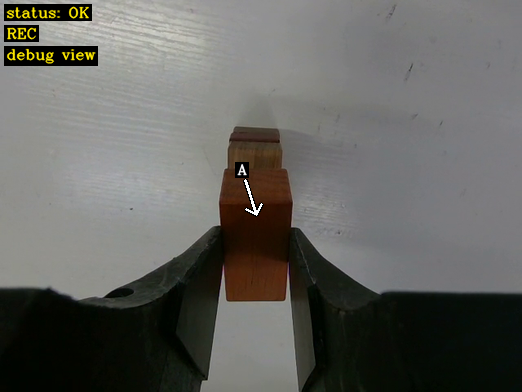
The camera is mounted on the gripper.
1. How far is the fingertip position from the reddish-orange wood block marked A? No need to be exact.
Roughly 20 millimeters.
